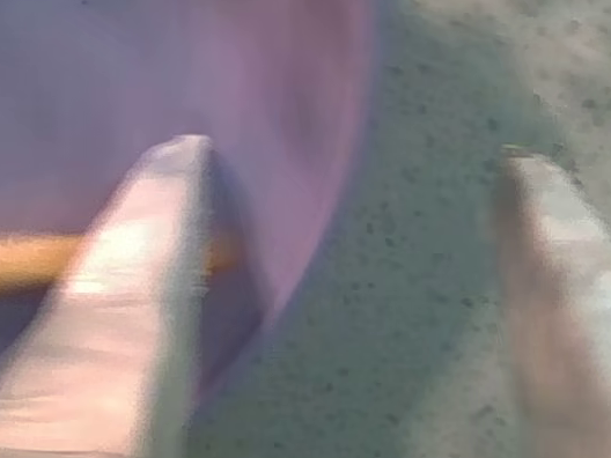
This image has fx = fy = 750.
| sensor-to-spot at (536, 44) distance | 15.4 cm. |
| camera-nearest of the spot at (606, 24) and the spot at (370, 244) | The spot at (606, 24). |
| spatial distance the spot at (606, 24) to the spot at (396, 369) | 10.7 cm. |
